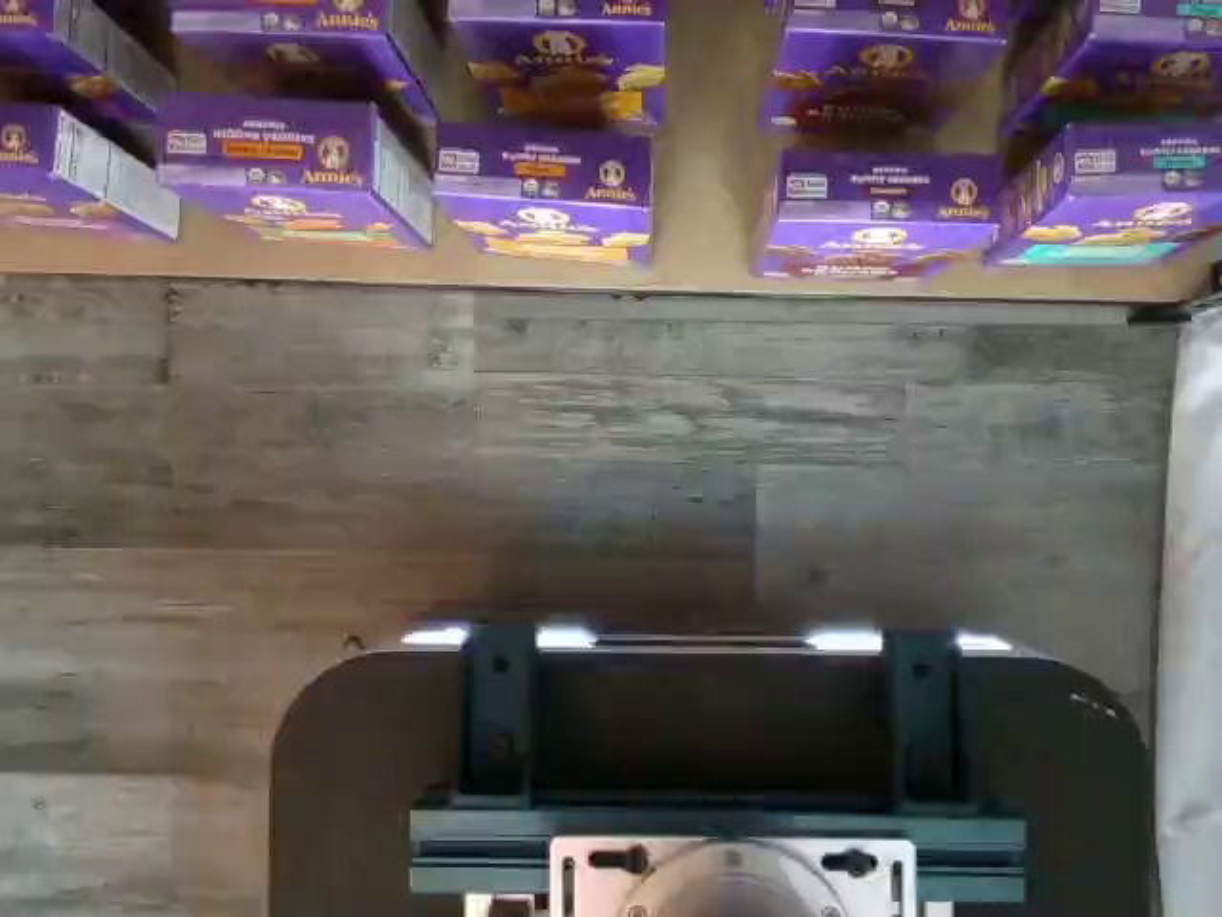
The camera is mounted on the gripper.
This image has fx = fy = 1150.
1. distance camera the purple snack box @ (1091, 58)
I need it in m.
0.760m
